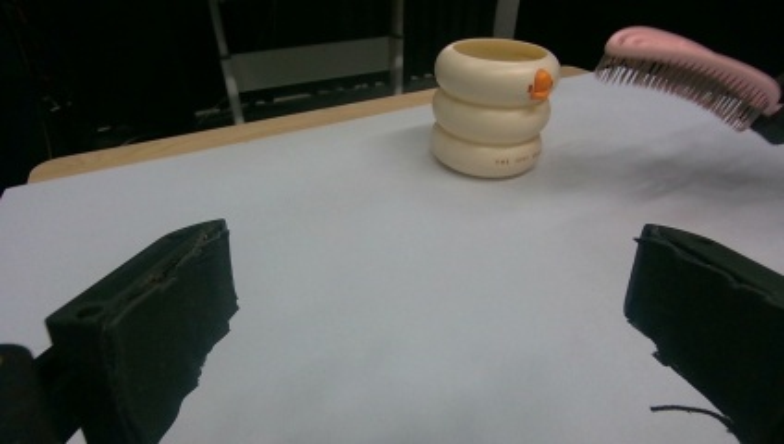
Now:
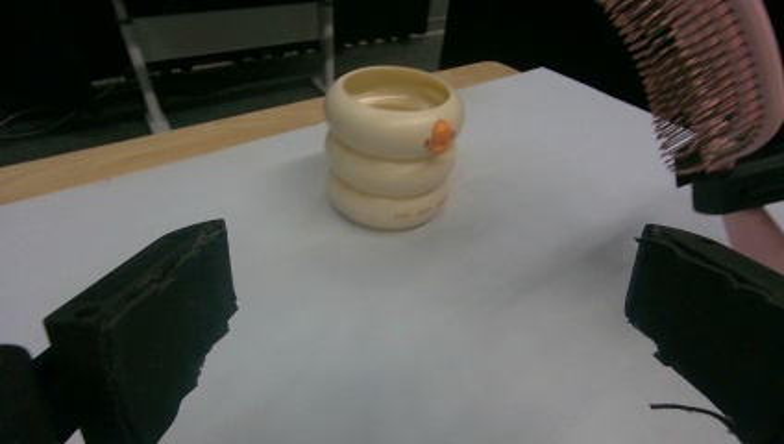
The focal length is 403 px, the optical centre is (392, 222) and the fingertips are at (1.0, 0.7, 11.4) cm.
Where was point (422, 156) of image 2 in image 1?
[523, 104]
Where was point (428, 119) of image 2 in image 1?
[530, 68]
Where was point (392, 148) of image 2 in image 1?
[498, 94]
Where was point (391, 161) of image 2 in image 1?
[494, 109]
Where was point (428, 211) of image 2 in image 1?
[525, 160]
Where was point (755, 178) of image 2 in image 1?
out of view
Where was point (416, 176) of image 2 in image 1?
[517, 122]
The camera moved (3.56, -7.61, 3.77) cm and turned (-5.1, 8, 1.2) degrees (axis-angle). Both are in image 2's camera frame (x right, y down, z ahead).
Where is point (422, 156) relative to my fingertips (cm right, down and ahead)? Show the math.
Same point in image 1: (523, 104)
Lens distortion: small
With the camera's turn undone = (523, 104) rotated by (5.1, -8, -1.2) degrees = (463, 67)
Parallax in y = 67 - 156 = -89 px
Pixels from centre = 67 - 222 = -155 px
Depth = (focal length * move down - pixels from centre * move ahead) / parallax = (403 * (-7.61) - (-155) * 3.77) / (-89) = (-3066.83 - (-584.35)) / (-89) = -2482.48 / (-89) = 27.9 cm
Right of the camera = (x - centre x) * depth / focal length = (422 - 392) * 27.9 / 403 = 2.1 cm
Down from the camera = (y - centre y) * depth / focal length = (156 - 222) * 27.9 / 403 = -4.6 cm
Offset = (right, down, depth) - fingertips = (2.1, -4.6, 27.9) - (1.0, 0.7, 11.4) = (1.1, -5.3, 16.5) cm
Between the fingers? no
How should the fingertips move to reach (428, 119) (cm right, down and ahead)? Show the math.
Same point in image 1: (530, 68)
Lens distortion: small
With the camera's turn undone = (530, 68) rotated by (5.1, -8, -1.2) degrees = (470, 30)
Parallax in y = 30 - 119 = -89 px
Pixels from centre = 30 - 222 = -192 px
Depth = (focal length * move down - pixels from centre * move ahead) / parallax = (403 * (-7.61) - (-192) * 3.77) / (-89) = (-3066.83 - (-723.84)) / (-89) = -2342.99 / (-89) = 26.3 cm
Right of the camera = (x - centre x) * depth / focal length = (428 - 392) * 26.3 / 403 = 2.3 cm
Down from the camera = (y - centre y) * depth / focal length = (119 - 222) * 26.3 / 403 = -6.7 cm
Offset = (right, down, depth) - fingertips = (2.3, -6.7, 26.3) - (1.0, 0.7, 11.4) = (1.3, -7.4, 14.9) cm
Between the fingers? no
